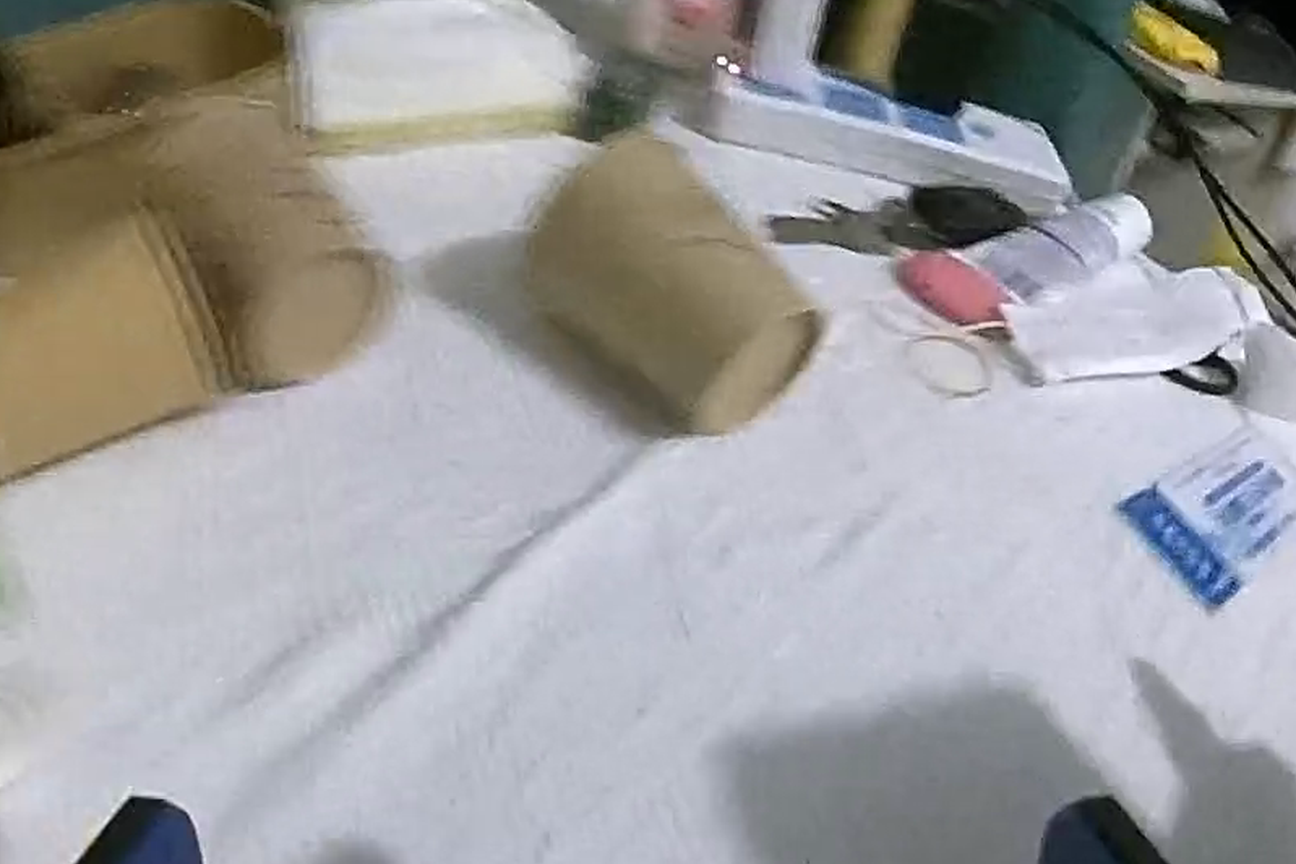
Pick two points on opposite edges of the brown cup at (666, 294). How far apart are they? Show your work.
Physical size: about 9.9 cm
Edges: (557, 185), (774, 401)
Size in pixels = sqrt((774 - 557)^2 + (401 - 185)^2) = 306 px
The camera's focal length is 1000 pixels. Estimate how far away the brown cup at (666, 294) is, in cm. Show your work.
Depth = focal length * physical size / size in pixels = 1000 * 9.9 / 306 = 32.4 cm
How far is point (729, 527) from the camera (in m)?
0.300
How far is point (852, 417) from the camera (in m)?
0.344
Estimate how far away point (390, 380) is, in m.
0.320
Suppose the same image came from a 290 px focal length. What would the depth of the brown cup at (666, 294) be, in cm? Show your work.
Depth = focal length * physical size / size in pixels = 290 * 9.9 / 306 = 9.4 cm
